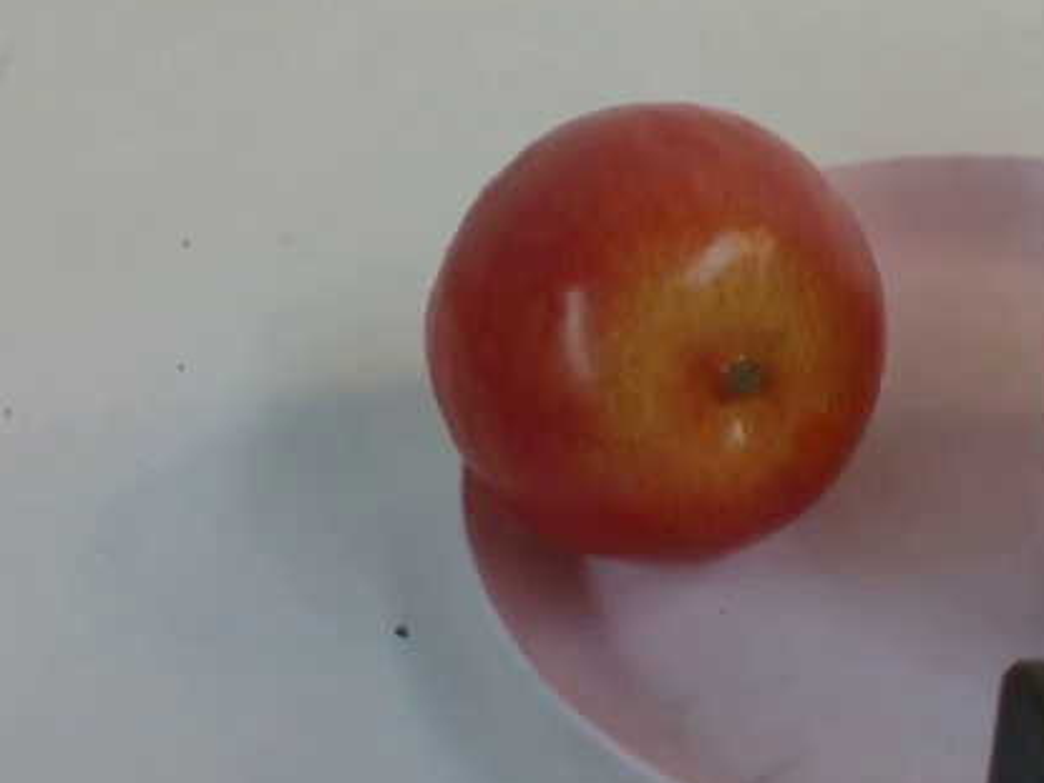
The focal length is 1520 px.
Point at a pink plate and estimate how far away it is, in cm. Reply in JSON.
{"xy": [798, 683], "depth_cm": 26.8}
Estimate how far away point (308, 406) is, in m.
0.344
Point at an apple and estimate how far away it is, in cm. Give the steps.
Pixel: (657, 305)
Endpoints: (428, 331), (884, 331)
Span in pixels = 884 - 428 = 456 px
Real span ≈ 7.3 cm
Depth = focal length · real span / span in pixels = 1520 · 7.3 / 456 = 24.3 cm
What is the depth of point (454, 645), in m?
0.287
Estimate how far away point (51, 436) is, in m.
0.348
